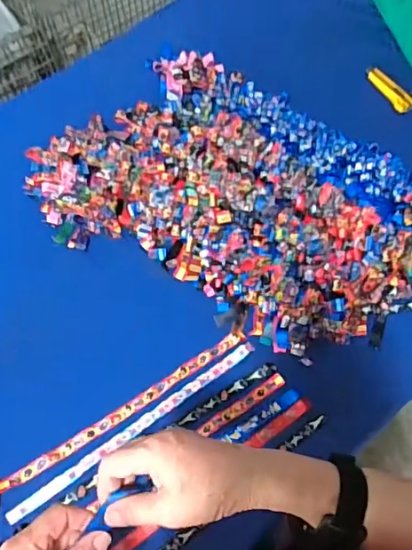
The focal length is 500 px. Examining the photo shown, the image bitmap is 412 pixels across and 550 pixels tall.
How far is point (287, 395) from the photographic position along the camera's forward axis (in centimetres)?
79.0

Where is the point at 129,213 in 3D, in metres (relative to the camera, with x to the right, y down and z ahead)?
(-0.143, -0.110, 0.987)

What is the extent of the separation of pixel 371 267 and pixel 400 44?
62.5 cm

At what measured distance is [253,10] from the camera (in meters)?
1.36

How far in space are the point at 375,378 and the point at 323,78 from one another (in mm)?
707

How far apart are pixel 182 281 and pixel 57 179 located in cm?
32.9

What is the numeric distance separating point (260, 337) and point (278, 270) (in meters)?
0.13

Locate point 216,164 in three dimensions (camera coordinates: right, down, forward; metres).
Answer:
(0.023, -0.213, 1.043)

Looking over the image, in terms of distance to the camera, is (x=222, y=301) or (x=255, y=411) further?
(x=222, y=301)

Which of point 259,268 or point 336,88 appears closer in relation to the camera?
point 259,268

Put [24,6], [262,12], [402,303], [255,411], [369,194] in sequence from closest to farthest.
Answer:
[255,411] → [402,303] → [369,194] → [262,12] → [24,6]

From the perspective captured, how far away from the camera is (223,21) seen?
1.33 metres

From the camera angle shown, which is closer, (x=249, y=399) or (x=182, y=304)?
(x=249, y=399)

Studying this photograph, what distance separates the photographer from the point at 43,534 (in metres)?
0.38

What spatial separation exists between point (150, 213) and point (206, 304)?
0.664ft

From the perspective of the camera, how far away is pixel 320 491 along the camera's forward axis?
0.36m

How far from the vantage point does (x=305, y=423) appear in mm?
768

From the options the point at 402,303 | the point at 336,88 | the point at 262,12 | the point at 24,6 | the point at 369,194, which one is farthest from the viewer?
the point at 24,6

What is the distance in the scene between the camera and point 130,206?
99.2 cm

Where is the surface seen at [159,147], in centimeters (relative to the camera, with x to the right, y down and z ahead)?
(-9.1, -25.0, 106.9)

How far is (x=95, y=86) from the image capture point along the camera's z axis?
1.18 meters

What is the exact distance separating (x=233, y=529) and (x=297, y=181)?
0.66 metres

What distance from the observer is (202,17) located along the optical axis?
52.44 inches
